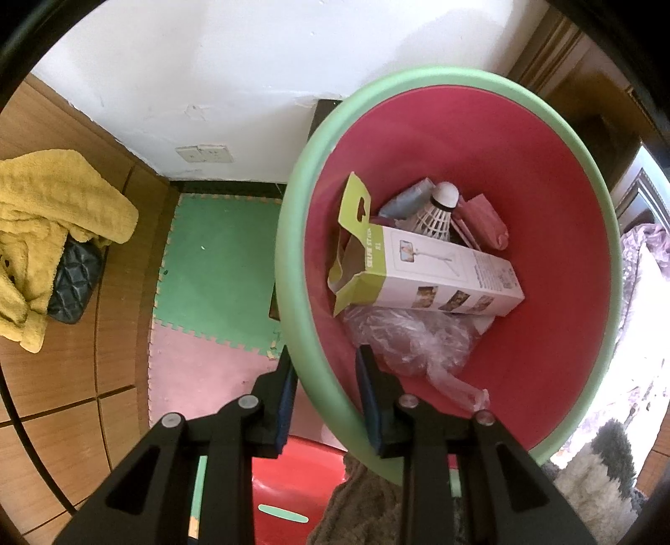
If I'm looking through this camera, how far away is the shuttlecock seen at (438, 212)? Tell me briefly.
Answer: Around 20.5cm.
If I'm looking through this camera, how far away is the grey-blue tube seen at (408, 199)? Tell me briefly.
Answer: Around 21.2cm.
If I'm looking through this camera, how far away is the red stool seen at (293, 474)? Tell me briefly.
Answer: Around 58.0cm.
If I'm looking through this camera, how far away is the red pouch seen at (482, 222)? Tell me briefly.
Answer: Around 21.0cm.
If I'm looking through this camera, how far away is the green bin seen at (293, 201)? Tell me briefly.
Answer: Around 9.7cm.
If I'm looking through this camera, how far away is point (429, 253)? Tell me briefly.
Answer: Around 19.2cm.
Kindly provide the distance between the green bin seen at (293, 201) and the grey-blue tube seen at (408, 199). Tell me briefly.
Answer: Roughly 15.1cm.
